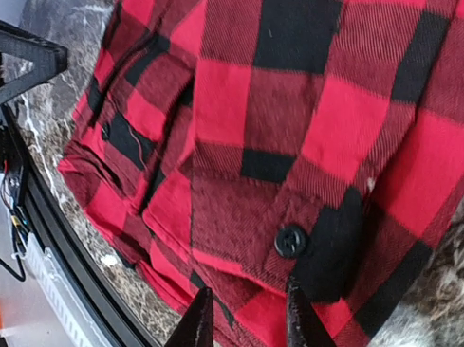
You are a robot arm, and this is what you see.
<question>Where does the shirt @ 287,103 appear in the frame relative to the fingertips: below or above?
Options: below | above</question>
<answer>above</answer>
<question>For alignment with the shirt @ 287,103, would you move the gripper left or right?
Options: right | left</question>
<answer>right</answer>
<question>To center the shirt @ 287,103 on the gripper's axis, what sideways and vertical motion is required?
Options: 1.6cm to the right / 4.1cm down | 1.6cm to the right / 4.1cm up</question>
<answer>1.6cm to the right / 4.1cm up</answer>
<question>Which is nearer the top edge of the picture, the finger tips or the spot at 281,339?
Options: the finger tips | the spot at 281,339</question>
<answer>the finger tips</answer>
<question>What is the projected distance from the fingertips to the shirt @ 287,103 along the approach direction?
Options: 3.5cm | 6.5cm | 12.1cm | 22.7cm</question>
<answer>6.5cm</answer>
